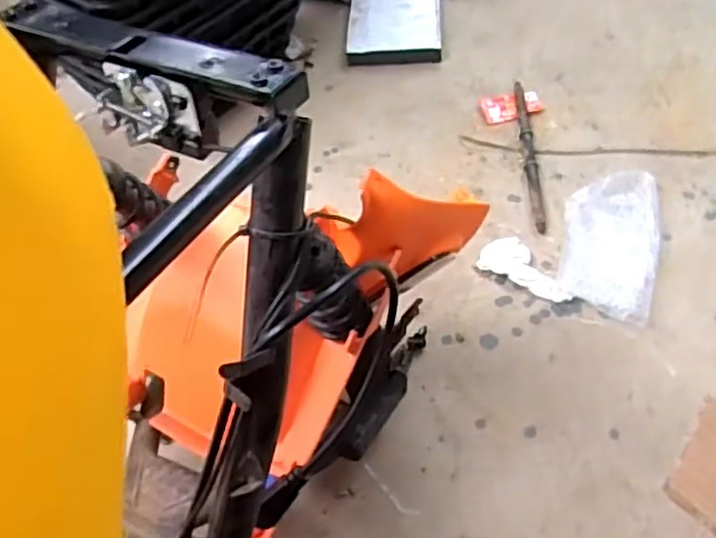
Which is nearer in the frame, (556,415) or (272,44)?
(556,415)

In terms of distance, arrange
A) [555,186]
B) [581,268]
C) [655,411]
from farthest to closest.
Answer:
[555,186] → [581,268] → [655,411]

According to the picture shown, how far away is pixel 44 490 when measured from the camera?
0.922 feet

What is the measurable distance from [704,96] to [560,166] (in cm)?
26.7

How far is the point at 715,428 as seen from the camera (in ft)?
1.77

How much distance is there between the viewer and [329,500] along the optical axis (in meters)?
0.71

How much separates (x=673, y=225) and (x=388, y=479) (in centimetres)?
49.4

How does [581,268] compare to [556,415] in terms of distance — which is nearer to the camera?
[556,415]

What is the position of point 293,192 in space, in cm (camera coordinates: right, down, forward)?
(-3.7, -4.4, 40.7)

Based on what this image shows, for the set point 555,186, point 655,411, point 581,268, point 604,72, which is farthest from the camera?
point 604,72

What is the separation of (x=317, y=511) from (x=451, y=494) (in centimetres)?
13.8

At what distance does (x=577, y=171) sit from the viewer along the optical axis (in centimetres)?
98.1

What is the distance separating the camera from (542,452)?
2.367 ft

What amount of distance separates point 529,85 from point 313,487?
27.58 inches

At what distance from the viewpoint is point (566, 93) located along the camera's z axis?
1.06 m

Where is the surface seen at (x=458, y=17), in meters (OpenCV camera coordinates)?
(0.174, -0.436, 1.192)

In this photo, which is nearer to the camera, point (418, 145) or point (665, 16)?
point (418, 145)

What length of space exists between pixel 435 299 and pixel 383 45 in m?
0.51

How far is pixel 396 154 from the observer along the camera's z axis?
1.03 m

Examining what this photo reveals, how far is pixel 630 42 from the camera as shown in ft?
3.66

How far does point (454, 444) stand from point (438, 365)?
96mm

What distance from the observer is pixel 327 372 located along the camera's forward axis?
57.1 cm

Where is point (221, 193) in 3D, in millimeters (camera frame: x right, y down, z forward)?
(-68, -38, 351)
